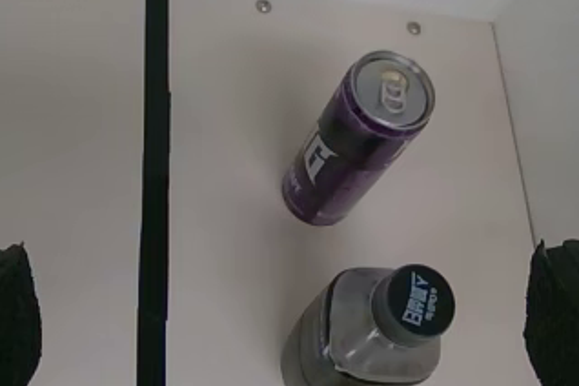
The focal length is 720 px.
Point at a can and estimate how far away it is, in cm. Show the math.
Pixel: (355, 139)
Endpoints: (322, 110), (387, 166)
Size in the image = sqrt((387 - 322)**2 + (166 - 110)**2) = 86 px
Actual size ~ 5.3 cm
Depth = focal length * actual size / size in the image = 720 * 5.3 / 86 = 44.4 cm
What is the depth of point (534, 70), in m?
0.62
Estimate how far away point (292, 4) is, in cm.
61.9
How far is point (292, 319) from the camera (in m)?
0.51
